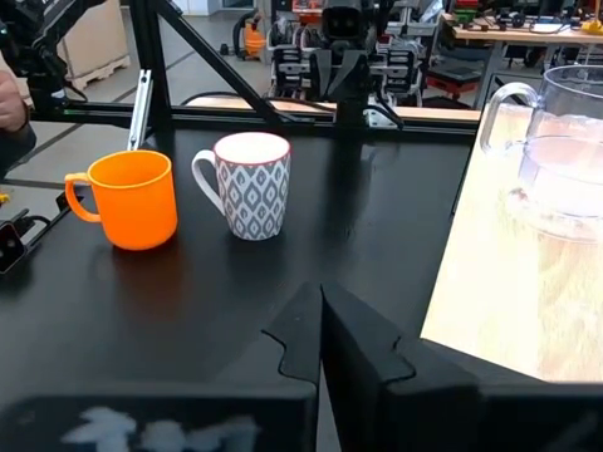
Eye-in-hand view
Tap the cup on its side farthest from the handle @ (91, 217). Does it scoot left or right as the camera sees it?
left

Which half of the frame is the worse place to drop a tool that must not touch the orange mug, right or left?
left

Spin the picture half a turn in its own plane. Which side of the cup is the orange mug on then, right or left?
right

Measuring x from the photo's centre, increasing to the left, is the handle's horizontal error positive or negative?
positive

